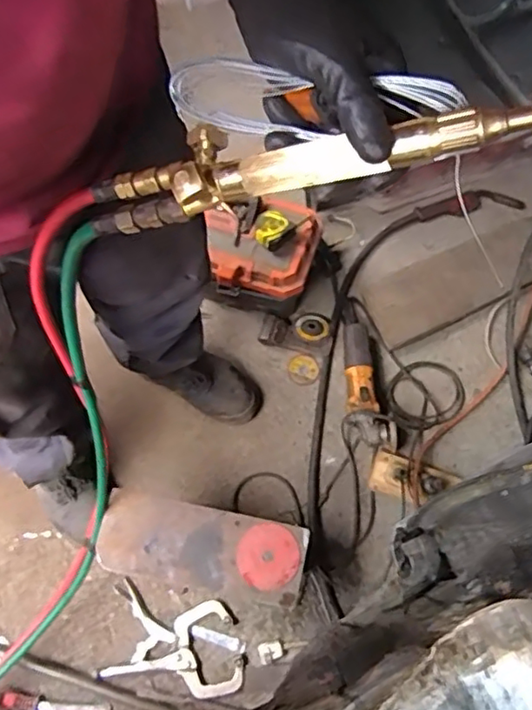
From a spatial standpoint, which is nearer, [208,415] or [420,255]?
[208,415]

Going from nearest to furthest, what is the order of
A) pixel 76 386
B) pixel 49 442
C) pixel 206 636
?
pixel 76 386 < pixel 49 442 < pixel 206 636

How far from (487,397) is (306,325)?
425mm

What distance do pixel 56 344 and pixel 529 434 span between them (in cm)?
103.1

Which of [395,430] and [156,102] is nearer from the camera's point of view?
[156,102]

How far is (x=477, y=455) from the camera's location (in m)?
1.303

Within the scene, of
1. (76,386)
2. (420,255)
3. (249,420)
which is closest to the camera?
(76,386)

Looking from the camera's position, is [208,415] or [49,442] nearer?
[49,442]

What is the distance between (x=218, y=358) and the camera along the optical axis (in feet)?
4.341

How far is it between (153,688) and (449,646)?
39.01 inches

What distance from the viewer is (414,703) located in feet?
0.996

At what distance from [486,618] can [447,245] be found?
48.49 inches

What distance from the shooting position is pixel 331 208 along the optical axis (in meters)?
1.471

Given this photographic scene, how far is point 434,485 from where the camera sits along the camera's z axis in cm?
119.1

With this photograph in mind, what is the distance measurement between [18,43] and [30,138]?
79 millimetres

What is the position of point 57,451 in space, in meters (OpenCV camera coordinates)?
(-0.340, 0.159, 1.025)

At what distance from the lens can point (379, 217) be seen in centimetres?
146.2

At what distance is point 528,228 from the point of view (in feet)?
4.733

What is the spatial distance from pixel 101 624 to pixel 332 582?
0.451 m

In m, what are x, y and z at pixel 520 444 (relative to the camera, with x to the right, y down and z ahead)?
(0.551, 0.193, 1.290)

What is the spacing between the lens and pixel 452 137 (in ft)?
1.210

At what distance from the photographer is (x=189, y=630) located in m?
1.166

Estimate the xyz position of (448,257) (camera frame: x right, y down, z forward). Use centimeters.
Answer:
(43.1, -22.9, 142.1)
